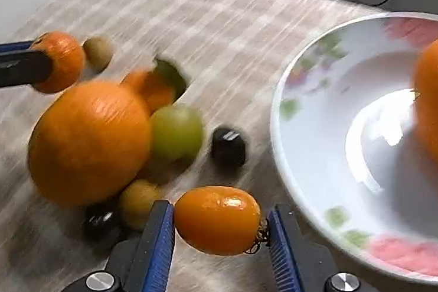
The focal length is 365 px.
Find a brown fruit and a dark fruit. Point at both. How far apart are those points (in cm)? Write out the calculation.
Brown fruit: pixel (138, 200), depth ≈ 18.0 cm
Dark fruit: pixel (229, 145), depth ≈ 19.6 cm
Difference across the image ≈ 5.4 cm
Depth difference = 19.6 - 18.0 = 1.6 cm
Straight-line distance = sqrt(difference across the image^2 + depth difference^2) = sqrt(5.4^2 + 1.6^2) = 5.6 cm
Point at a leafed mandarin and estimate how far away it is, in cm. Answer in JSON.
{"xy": [150, 87], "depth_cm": 22.4}
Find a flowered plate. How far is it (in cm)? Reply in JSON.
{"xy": [339, 220], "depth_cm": 14.5}
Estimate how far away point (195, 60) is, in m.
0.28
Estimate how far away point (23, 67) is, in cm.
17.0
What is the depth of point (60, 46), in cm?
18.9
